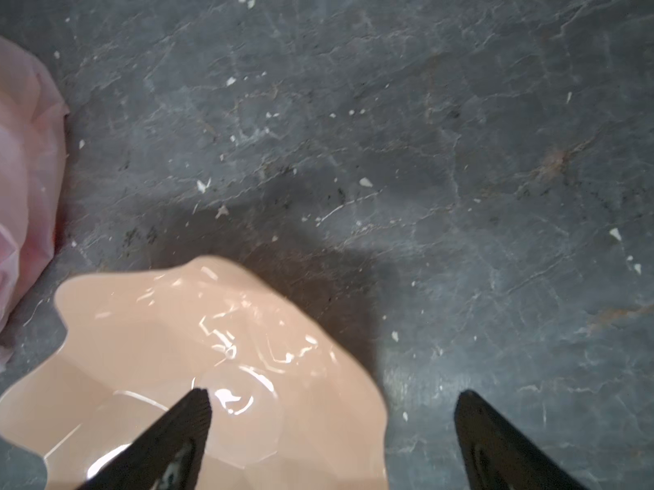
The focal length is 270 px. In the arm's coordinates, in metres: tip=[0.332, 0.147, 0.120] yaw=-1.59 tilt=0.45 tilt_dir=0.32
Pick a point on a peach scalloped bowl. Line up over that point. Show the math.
Peach scalloped bowl: at (289, 409)
Spot straight below the gripper: (354, 310)
Gap right in the picture ≈ -0.047 m
Gap up in the picture ≈ -0.067 m
Picture right, in the arm's axes = (cos(yaw), sin(yaw)) = (cos(-1.59), sin(-1.59)) = (-0.019, -1.000)
Picture up, in the arm's axes = (-sin(yaw), cos(yaw)) = (1.000, -0.019)
Move = gap right * picture right + gap up * picture up = -0.047 * (-0.019, -1.000) + (-0.067) * (1.000, -0.019) = (-0.066, 0.048) m
Target = tip + move = (0.332, 0.147) + (-0.066, 0.048) = (0.266, 0.195) m
Distance to move = sqrt((-0.066)^2 + 0.048^2) = 0.082 m
Lined up to begin with (within 0.02 m)? 0.082 >= 0.02, so no
